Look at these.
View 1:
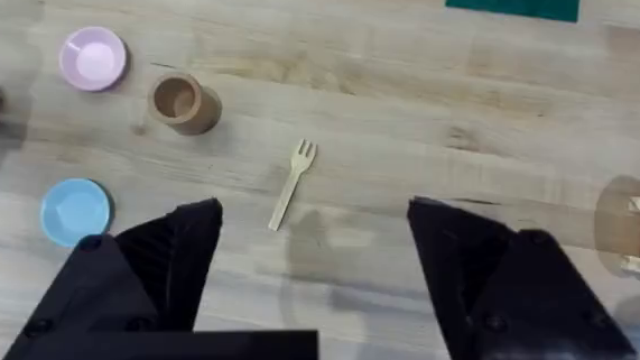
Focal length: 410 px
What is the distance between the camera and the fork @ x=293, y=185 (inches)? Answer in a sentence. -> The depth is 18.7 inches.
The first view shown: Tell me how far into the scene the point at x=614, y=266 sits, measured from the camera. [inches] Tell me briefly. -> 18.7 inches.
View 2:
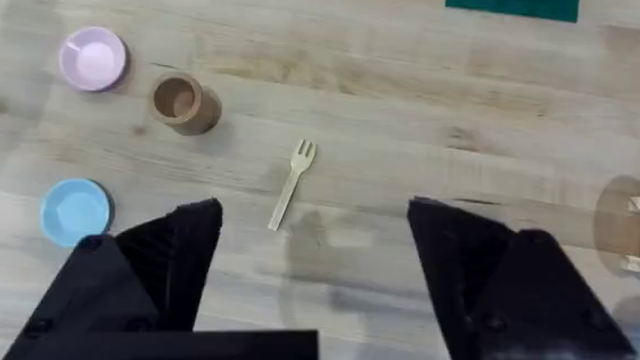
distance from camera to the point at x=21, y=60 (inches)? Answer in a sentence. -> The point at x=21, y=60 sits about 19.4 inches away.
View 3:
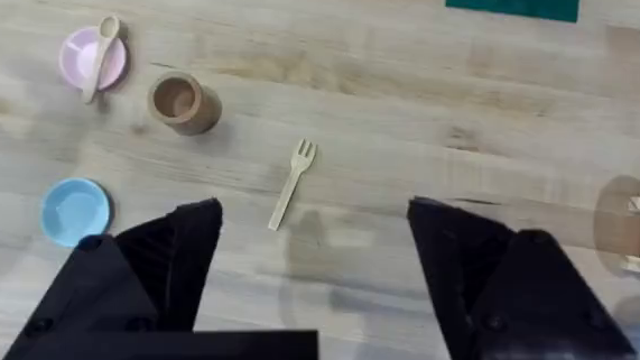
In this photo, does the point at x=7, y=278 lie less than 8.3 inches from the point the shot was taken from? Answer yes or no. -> No
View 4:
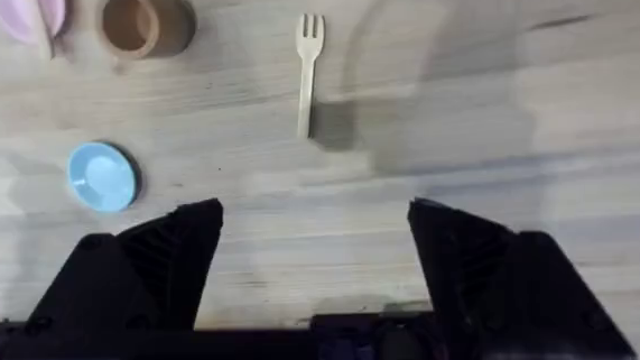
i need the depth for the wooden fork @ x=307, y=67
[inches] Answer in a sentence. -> The wooden fork @ x=307, y=67 sits about 14.8 inches away.
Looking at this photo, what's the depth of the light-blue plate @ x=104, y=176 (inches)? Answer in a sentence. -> I'd say 17.5 inches.
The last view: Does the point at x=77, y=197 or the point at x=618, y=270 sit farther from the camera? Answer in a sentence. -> The point at x=77, y=197 sits farther back.
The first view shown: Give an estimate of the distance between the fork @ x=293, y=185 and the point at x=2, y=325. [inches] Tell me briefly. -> Approximately 14.5 inches.
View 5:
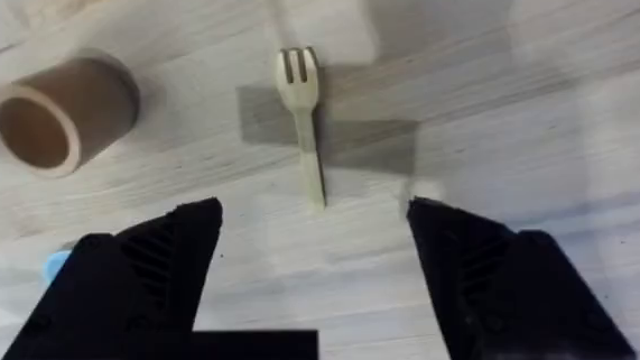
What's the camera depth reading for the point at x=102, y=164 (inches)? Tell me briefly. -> Roughly 11.9 inches from the viewpoint.
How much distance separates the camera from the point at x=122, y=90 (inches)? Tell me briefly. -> About 10.2 inches.
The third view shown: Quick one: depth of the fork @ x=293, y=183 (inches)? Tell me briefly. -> Somewhere near 18.7 inches.
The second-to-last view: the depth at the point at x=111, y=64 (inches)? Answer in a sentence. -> It's roughly 16.1 inches from the lens.
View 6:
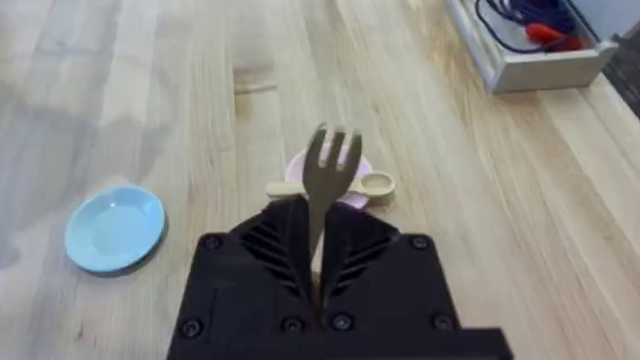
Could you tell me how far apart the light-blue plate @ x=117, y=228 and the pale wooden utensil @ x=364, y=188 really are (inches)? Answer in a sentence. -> My estimate is 8.3 inches.
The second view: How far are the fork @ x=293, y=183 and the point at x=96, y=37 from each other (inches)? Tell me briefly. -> Best guess: 11.7 inches.
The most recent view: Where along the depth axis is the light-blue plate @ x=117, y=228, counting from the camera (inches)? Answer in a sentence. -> I'd say 13.4 inches.
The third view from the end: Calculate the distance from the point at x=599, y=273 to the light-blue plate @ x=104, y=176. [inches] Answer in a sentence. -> I'd say 20.3 inches.
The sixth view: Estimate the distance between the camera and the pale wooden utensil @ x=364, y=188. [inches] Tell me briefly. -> Maybe 13.7 inches.
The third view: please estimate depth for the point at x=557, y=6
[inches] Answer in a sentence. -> The camera is 19.9 inches from the point at x=557, y=6.
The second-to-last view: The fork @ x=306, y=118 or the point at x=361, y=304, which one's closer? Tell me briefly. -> Closer: the fork @ x=306, y=118
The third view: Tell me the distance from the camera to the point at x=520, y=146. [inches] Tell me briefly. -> 19.2 inches or so.
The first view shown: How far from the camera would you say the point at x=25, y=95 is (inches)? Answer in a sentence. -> That's 19.2 inches.
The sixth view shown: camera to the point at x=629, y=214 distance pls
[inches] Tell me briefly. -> 14.1 inches, roughly.
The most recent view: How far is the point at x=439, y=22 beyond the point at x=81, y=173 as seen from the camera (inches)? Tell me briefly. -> 5.2 inches more distance.
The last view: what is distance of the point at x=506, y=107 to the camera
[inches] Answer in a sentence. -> I'd say 16.9 inches.
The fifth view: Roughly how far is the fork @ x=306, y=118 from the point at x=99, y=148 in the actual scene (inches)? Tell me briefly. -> 5.1 inches
